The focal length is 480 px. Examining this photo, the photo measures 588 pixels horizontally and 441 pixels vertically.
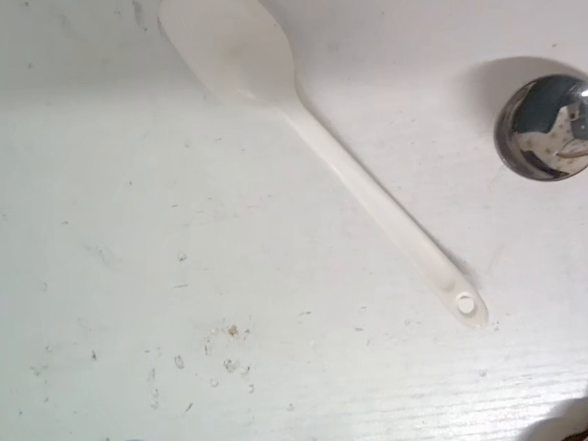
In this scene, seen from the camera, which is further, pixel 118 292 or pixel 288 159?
pixel 118 292

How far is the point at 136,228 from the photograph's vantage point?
225mm

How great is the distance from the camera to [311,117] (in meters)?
0.206

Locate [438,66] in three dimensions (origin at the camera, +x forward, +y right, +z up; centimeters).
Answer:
(19.4, 6.2, 6.1)

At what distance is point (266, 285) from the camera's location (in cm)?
22.0

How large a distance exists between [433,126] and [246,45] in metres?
0.084

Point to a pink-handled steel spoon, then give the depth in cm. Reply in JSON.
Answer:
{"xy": [559, 124], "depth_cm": 16.6}

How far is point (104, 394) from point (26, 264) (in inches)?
2.48

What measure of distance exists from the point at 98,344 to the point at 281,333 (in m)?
0.080

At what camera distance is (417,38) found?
193mm

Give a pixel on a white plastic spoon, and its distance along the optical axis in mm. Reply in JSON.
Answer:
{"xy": [299, 115], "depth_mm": 206}

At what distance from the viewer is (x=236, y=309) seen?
224 millimetres

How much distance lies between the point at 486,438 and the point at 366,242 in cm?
10.4

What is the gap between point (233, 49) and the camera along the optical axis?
20.5cm

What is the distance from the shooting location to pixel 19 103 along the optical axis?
0.225 meters

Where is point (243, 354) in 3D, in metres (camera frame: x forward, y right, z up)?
(0.227, -0.020, -0.055)

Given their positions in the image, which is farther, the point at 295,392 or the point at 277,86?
the point at 295,392

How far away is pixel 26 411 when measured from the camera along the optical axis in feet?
0.808
